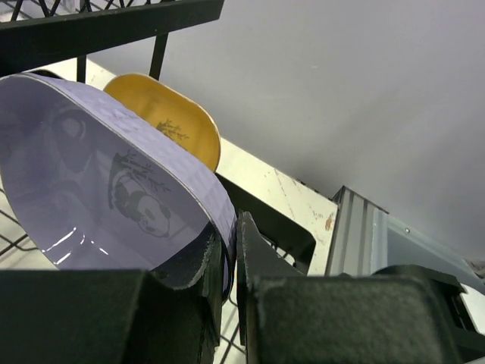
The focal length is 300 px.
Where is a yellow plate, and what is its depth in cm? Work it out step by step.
Location: (172, 113)
Opposite edges: (121, 76), (219, 148)
Apparent span = sqrt((219 - 121)**2 + (148 - 76)**2) = 122 px
True span ~ 12.0 cm
Depth = focal length * true span / apparent span = 300 * 12.0 / 122 = 29.5 cm
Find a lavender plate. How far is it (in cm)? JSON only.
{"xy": [107, 195], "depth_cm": 18.0}
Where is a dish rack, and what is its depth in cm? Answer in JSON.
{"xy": [51, 29], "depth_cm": 12.2}
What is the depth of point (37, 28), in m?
0.116
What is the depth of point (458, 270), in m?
0.509
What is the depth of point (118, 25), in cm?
15.5
